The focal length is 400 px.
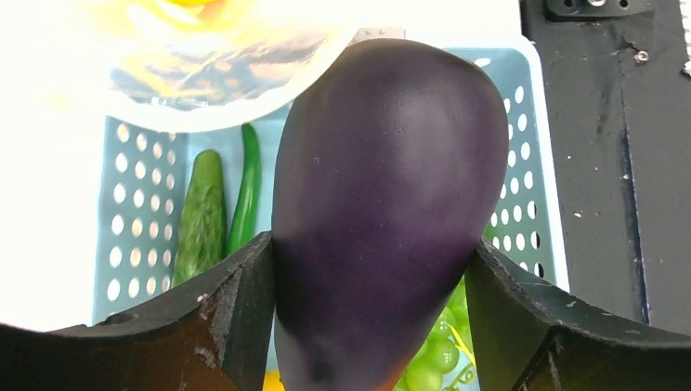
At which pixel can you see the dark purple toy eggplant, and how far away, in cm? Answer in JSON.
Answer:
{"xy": [378, 213], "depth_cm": 10.1}

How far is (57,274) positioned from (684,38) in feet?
1.498

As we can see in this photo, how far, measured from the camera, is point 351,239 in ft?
0.346

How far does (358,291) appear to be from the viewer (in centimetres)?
11.1

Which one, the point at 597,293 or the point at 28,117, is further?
the point at 28,117

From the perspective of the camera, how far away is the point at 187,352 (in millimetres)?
74

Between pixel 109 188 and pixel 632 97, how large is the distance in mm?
327

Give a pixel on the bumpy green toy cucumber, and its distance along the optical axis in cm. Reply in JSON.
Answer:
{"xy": [202, 218], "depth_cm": 23.5}

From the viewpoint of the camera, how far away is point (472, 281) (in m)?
0.126

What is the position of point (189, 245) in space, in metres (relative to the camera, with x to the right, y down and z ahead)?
(-0.086, 0.028, 0.229)

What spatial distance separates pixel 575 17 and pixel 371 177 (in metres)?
0.265

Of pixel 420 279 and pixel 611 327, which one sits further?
pixel 420 279

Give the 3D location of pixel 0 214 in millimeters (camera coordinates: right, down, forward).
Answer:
(-218, 12, 266)

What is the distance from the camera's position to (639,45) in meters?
0.273

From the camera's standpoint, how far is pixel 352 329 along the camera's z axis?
0.117 metres

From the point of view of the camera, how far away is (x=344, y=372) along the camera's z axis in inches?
4.94

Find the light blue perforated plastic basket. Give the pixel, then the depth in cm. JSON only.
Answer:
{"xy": [528, 156], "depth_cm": 19.4}

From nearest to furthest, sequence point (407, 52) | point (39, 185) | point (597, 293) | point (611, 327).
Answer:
point (611, 327) → point (407, 52) → point (597, 293) → point (39, 185)

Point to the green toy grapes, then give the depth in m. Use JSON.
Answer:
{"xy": [425, 374], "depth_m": 0.203}

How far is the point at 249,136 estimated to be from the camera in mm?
262
